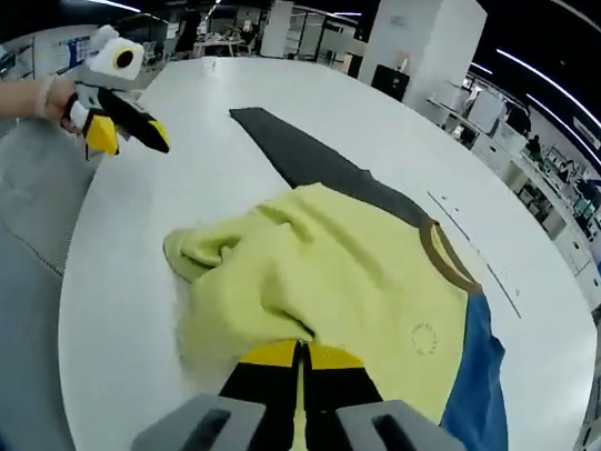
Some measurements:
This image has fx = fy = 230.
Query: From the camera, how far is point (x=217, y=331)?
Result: Around 15.1 cm.
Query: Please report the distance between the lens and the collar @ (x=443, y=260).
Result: Around 26.5 cm.
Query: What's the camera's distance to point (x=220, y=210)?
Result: Around 25.8 cm.
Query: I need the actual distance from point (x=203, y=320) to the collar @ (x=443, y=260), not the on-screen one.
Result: Around 28.4 cm.
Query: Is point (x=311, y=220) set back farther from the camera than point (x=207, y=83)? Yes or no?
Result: No.
